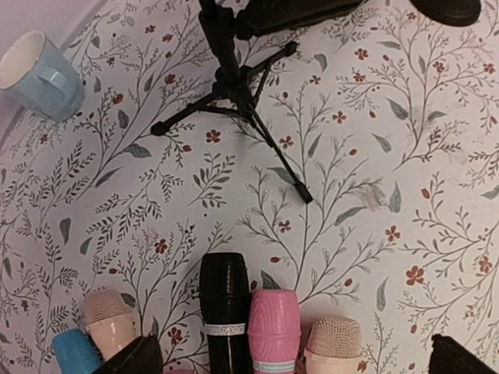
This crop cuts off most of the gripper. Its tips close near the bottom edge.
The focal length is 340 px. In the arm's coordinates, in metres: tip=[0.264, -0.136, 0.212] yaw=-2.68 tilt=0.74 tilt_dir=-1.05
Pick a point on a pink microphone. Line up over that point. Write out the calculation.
Pink microphone: at (274, 331)
Where the gripper would land: (305, 312)
Gap right in the image ≈ -0.024 m
Gap up in the image ≈ -0.013 m
Image right, in the arm's axes = (cos(yaw), sin(yaw)) = (cos(-2.68), sin(-2.68)) = (-0.895, -0.445)
Image up, in the arm's axes = (-sin(yaw), cos(yaw)) = (0.445, -0.895)
Move = gap right × image right + gap up × image up = -0.024 × (-0.895, -0.445) + (-0.013) × (0.445, -0.895) = (0.016, 0.022) m
Goal = tip + move = (0.264, -0.136) + (0.016, 0.022) = (0.280, -0.114) m
Distance to move = √(0.016² + 0.022²) = 0.027 m
Already lined up (within 0.02 m)? 0.027 ≥ 0.02, so no
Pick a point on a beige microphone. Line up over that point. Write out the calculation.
Beige microphone: at (333, 348)
Where the gripper would land: (305, 312)
Gap right in the image ≈ 0.022 m
Gap up in the image ≈ -0.027 m
Image right, in the arm's axes = (cos(yaw), sin(yaw)) = (cos(-2.68), sin(-2.68)) = (-0.895, -0.445)
Image up, in the arm's axes = (-sin(yaw), cos(yaw)) = (0.445, -0.895)
Move = gap right × image right + gap up × image up = 0.022 × (-0.895, -0.445) + (-0.027) × (0.445, -0.895) = (-0.032, 0.014) m
Goal = tip + move = (0.264, -0.136) + (-0.032, 0.014) = (0.232, -0.122) m
Distance to move = √((-0.032)² + 0.014²) = 0.035 m
Already lined up (within 0.02 m)? 0.035 ≥ 0.02, so no
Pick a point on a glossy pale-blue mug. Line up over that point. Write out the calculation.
Glossy pale-blue mug: at (35, 75)
Where the gripper would land: (305, 312)
Gap right in the image ≈ -0.285 m
Gap up in the image ≈ 0.221 m
Image right, in the arm's axes = (cos(yaw), sin(yaw)) = (cos(-2.68), sin(-2.68)) = (-0.895, -0.445)
Image up, in the arm's axes = (-sin(yaw), cos(yaw)) = (0.445, -0.895)
Move = gap right × image right + gap up × image up = -0.285 × (-0.895, -0.445) + 0.221 × (0.445, -0.895) = (0.353, -0.071) m
Goal = tip + move = (0.264, -0.136) + (0.353, -0.071) = (0.617, -0.207) m
Distance to move = √(0.353² + (-0.071)²) = 0.360 m
Already lined up (within 0.02 m)? 0.360 ≥ 0.02, so no
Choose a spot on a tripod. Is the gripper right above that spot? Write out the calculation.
Tripod: at (221, 16)
Where the gripper would land: (305, 312)
Gap right in the image ≈ -0.050 m
Gap up in the image ≈ 0.189 m
Image right, in the arm's axes = (cos(yaw), sin(yaw)) = (cos(-2.68), sin(-2.68)) = (-0.895, -0.445)
Image up, in the arm's axes = (-sin(yaw), cos(yaw)) = (0.445, -0.895)
Move = gap right × image right + gap up × image up = -0.050 × (-0.895, -0.445) + 0.189 × (0.445, -0.895) = (0.129, -0.147) m
Goal = tip + move = (0.264, -0.136) + (0.129, -0.147) = (0.393, -0.283) m
Distance to move = √(0.129² + (-0.147)²) = 0.196 m
Lined up (within 0.02 m)? 0.196 ≥ 0.02, so no
